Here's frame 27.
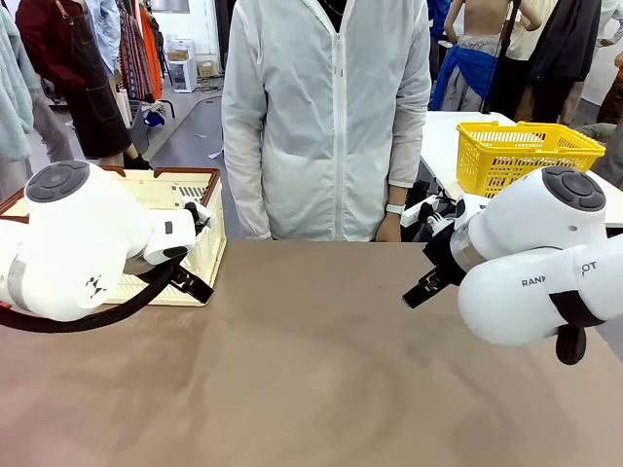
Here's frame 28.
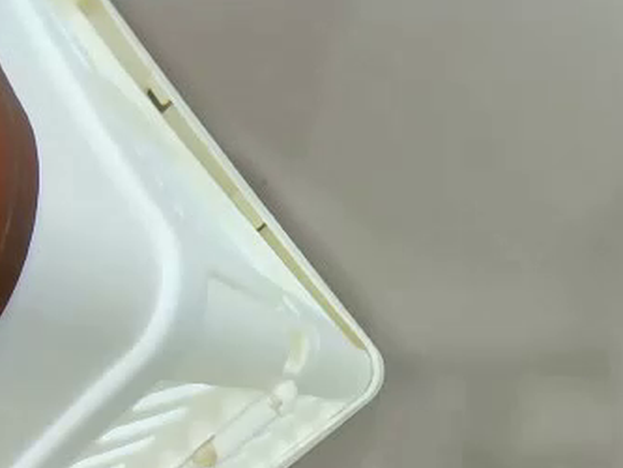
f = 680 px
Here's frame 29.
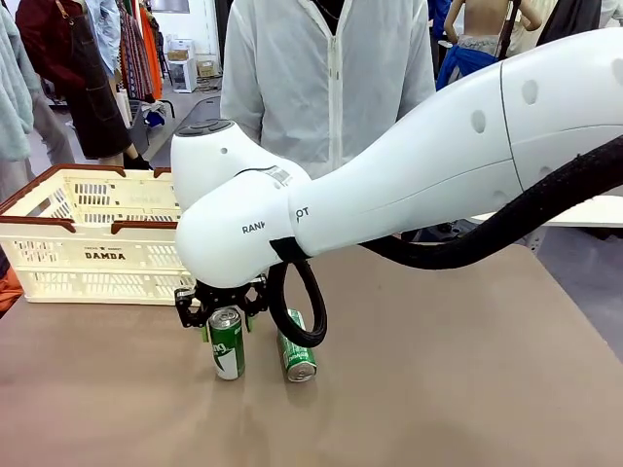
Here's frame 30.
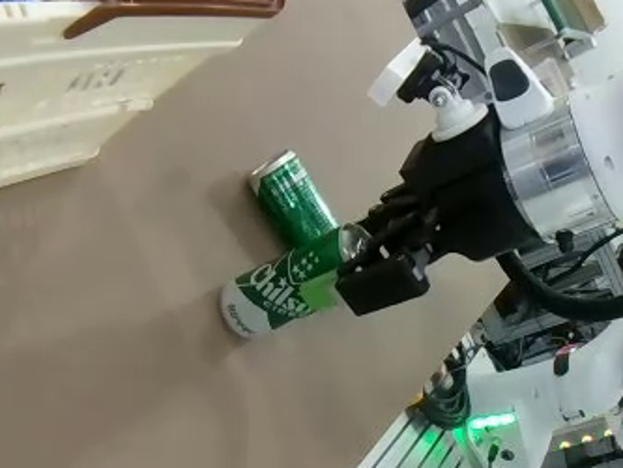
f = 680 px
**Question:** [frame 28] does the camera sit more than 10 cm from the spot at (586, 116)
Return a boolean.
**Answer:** True

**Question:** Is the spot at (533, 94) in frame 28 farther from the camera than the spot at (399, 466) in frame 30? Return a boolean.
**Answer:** False

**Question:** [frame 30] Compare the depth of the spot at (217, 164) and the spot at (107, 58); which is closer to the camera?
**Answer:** The spot at (107, 58)

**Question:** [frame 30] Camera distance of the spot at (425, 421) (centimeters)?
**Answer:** ~96.8 cm

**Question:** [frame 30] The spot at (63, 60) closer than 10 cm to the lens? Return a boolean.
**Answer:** False

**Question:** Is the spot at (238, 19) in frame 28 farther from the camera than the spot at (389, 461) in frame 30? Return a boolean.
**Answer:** False

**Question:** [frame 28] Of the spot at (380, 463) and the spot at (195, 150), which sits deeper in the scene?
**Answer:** The spot at (195, 150)

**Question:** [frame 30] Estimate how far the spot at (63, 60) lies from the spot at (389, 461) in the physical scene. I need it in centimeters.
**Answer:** ~72.7 cm

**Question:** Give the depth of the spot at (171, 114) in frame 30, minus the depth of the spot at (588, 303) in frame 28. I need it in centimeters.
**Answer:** 42.9 cm

